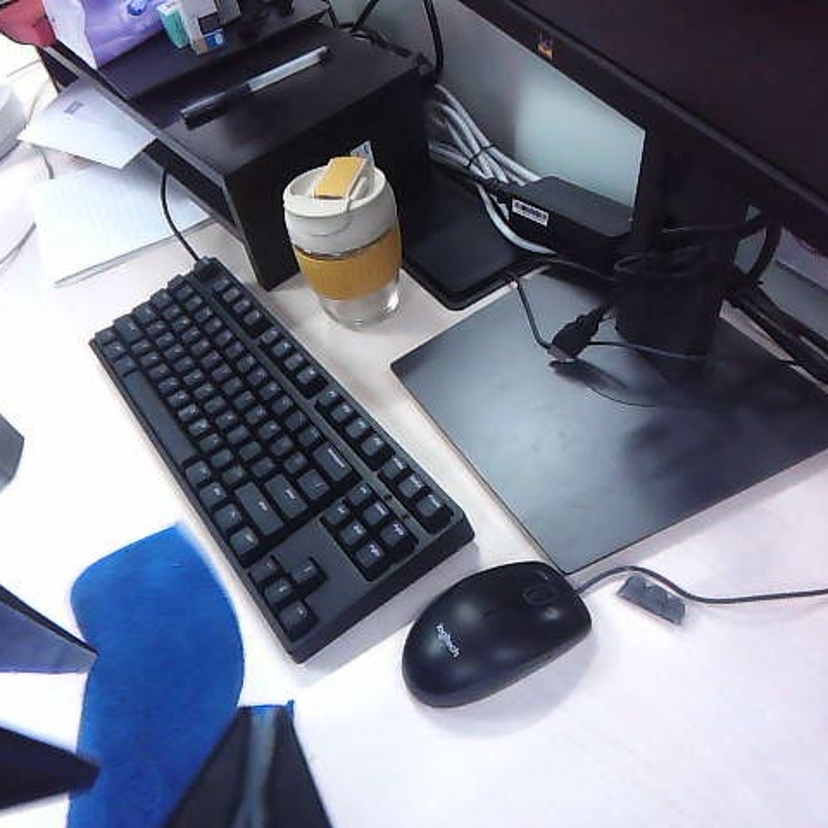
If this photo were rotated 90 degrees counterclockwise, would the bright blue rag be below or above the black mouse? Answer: below
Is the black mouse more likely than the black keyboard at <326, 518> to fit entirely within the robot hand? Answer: yes
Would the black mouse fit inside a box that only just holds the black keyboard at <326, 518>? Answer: yes
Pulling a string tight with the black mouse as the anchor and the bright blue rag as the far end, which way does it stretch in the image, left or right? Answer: left
